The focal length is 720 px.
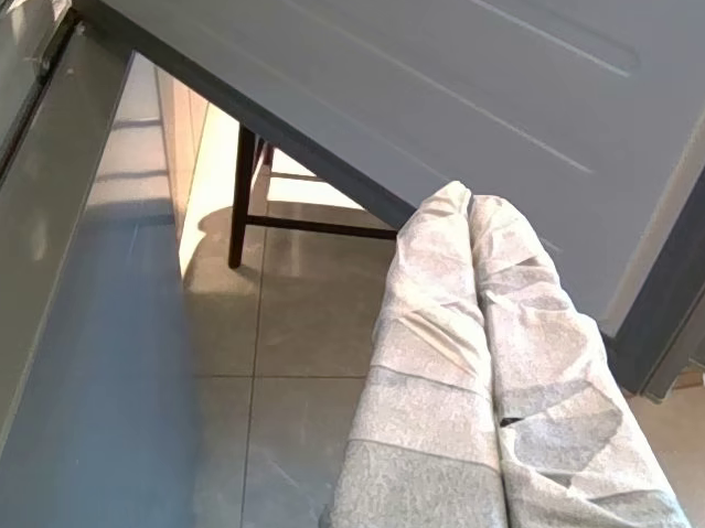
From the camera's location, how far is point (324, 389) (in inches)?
55.81

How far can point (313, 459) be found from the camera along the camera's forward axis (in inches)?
51.17

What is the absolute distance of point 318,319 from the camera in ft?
5.126

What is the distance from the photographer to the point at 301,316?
5.131 feet

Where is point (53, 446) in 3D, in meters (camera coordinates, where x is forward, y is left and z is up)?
(0.476, 0.191, -0.118)

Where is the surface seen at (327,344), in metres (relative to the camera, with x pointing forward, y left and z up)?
(1.509, 0.049, -0.167)

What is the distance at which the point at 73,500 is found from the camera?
1.665ft

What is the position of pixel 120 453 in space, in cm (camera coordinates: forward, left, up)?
(63.8, 19.9, -16.4)

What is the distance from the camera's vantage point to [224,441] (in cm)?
131.5

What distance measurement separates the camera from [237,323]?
1.535 meters

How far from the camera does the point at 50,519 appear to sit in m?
0.459

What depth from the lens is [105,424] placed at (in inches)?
23.62
